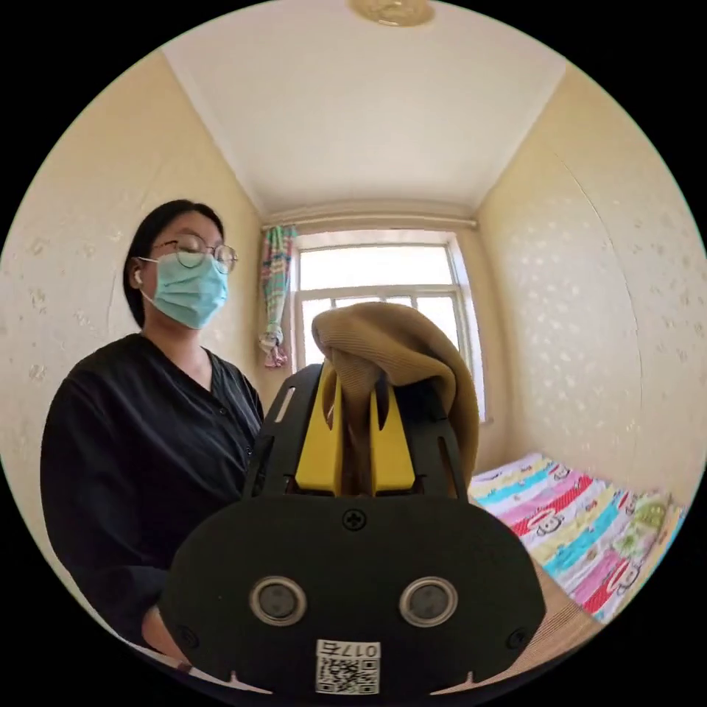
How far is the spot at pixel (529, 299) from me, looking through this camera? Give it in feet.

5.3 feet

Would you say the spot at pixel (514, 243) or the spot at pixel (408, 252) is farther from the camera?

the spot at pixel (408, 252)

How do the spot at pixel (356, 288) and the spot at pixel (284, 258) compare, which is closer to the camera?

the spot at pixel (284, 258)

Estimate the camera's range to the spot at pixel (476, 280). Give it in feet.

7.2 feet

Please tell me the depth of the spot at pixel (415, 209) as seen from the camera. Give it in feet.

7.0 feet

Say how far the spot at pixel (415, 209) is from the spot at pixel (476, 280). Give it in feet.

3.8 feet

